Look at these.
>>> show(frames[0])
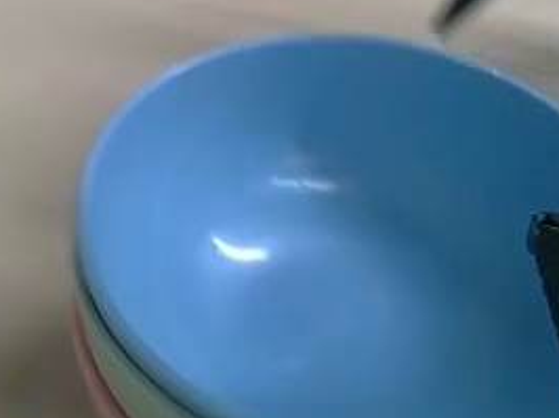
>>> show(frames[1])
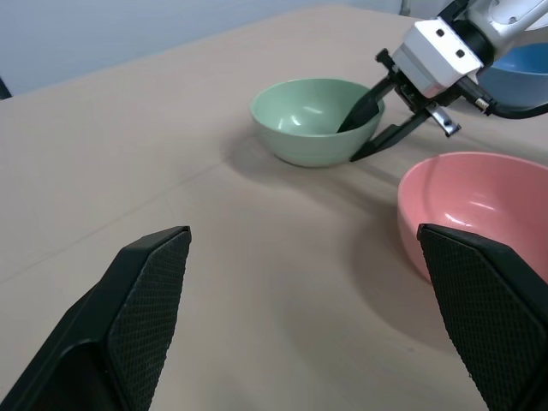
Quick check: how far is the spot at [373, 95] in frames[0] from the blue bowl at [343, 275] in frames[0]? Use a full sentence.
The actual distance between the spot at [373, 95] in frames[0] and the blue bowl at [343, 275] in frames[0] is close to 2.2 inches.
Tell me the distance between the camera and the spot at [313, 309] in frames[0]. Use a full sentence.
The camera's distance to the spot at [313, 309] in frames[0] comes out to 9.7 inches.
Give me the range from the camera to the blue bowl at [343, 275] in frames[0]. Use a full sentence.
The photo places the blue bowl at [343, 275] in frames[0] at a depth of 10.0 inches.
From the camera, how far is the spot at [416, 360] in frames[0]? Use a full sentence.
In camera coordinates, the spot at [416, 360] in frames[0] has a depth of 9.3 inches.
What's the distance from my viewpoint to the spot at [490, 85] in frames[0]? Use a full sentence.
In camera coordinates, the spot at [490, 85] in frames[0] has a depth of 9.5 inches.
